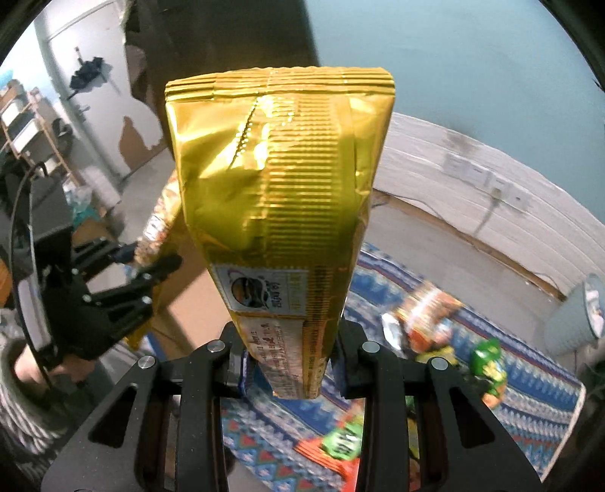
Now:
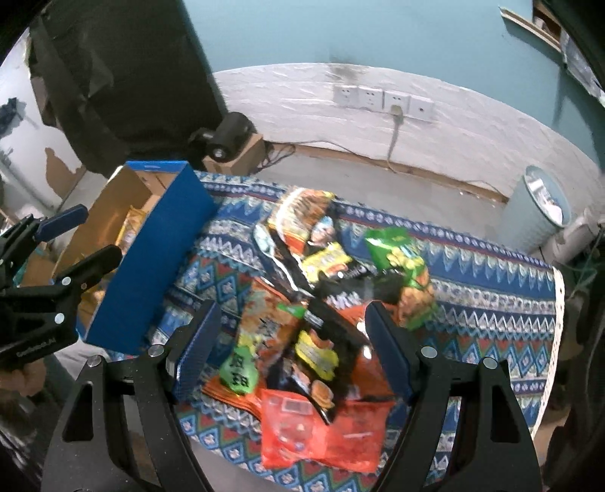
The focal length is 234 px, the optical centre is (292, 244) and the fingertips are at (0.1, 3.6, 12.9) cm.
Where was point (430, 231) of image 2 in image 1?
[513, 343]
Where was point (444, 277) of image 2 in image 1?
[509, 384]
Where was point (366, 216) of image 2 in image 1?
[473, 321]
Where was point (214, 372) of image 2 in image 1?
[315, 437]
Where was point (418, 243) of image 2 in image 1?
[502, 353]
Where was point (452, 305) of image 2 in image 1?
[506, 406]
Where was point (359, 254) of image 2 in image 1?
[459, 354]
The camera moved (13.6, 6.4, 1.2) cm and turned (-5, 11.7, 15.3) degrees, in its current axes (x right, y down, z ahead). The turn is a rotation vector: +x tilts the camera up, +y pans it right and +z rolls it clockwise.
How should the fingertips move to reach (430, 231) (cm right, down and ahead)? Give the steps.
Same point in image 1: (513, 343)
Lens distortion: too large to triangulate
Depth by eye ≈ 28.9 cm
Right of the camera ≈ 19.5 cm
Down from the camera ≈ -2.0 cm
Offset = (right, down, depth) − fingertips = (19.5, -2.0, 28.9) − (0.1, 3.6, 12.9) = (19.4, -5.6, 16.0) cm
Between the fingers? no
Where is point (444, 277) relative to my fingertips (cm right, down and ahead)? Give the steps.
Same point in image 1: (509, 384)
Lens distortion: too large to triangulate
Depth by eye ≈ 27.0 cm
Right of the camera ≈ 20.8 cm
Down from the camera ≈ 4.5 cm
Offset = (right, down, depth) − fingertips = (20.8, 4.5, 27.0) − (0.1, 3.6, 12.9) = (20.7, 0.9, 14.1) cm
Between the fingers? no
